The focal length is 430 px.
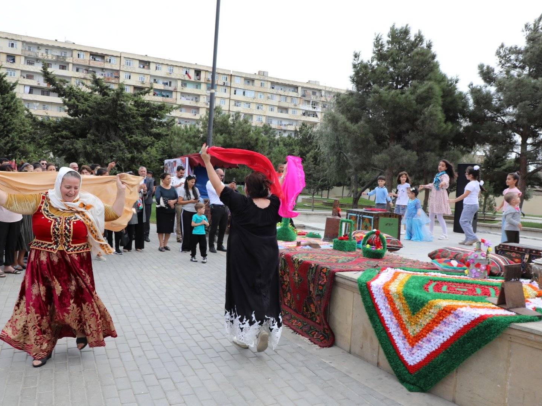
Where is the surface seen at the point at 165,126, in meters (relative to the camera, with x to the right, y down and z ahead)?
(-5.84, -4.21, 23.90)

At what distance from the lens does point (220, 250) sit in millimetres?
10932

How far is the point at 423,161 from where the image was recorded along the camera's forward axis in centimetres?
2243

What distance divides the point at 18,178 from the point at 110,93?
19095mm

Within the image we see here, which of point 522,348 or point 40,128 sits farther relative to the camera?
point 40,128

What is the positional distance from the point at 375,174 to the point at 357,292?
24836 millimetres

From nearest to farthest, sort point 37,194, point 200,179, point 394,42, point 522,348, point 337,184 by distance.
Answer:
point 522,348 < point 37,194 < point 200,179 < point 394,42 < point 337,184

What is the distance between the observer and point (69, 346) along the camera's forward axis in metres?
4.44

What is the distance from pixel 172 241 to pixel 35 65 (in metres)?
60.5

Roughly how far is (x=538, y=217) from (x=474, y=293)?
1659 inches

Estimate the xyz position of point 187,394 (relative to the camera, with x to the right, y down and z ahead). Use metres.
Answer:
(-0.69, 1.57, 3.54)

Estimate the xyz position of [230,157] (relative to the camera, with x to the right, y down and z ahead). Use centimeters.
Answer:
(-43, -49, 464)

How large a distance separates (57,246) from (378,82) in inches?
886

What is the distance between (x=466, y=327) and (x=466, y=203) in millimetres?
7023

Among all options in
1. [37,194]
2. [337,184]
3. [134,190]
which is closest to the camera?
[37,194]

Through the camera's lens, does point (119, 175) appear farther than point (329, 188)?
No

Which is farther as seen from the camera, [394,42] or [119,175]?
[394,42]

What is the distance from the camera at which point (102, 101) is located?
21204 mm

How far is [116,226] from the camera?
5.02 meters

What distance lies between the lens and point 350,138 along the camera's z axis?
23.6m

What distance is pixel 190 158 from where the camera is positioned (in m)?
17.7

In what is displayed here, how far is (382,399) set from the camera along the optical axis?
11.8 ft

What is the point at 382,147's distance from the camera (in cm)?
2385
